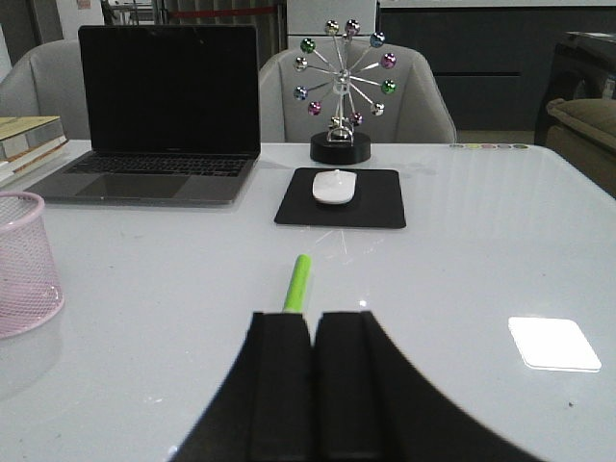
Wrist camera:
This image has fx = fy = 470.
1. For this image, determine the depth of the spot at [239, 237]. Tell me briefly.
Relative to the camera, the spot at [239, 237] sits at a depth of 561 mm.
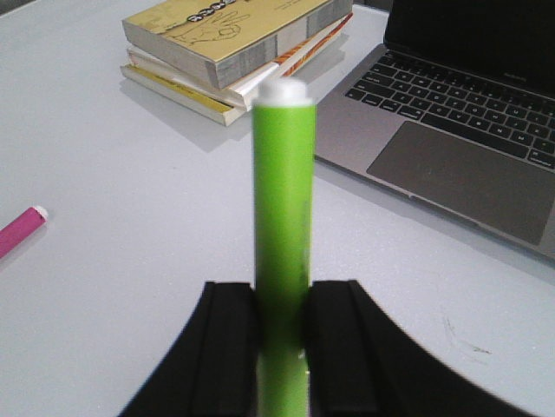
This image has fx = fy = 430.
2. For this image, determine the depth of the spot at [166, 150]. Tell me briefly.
Relative to the camera, the spot at [166, 150] sits at a depth of 402 mm.
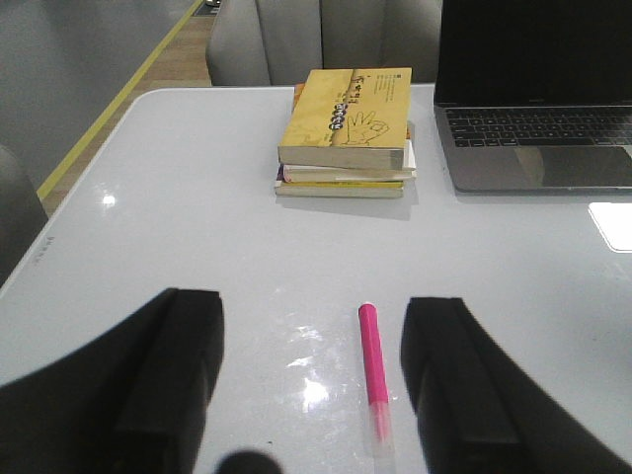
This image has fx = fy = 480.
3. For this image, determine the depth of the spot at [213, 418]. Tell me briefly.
Relative to the camera, the spot at [213, 418] sits at a depth of 376 mm.
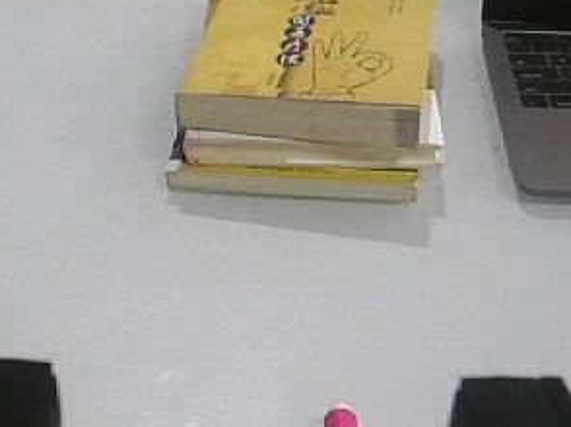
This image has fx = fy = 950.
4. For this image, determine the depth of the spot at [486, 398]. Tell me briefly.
Relative to the camera, the spot at [486, 398] sits at a depth of 102 mm.
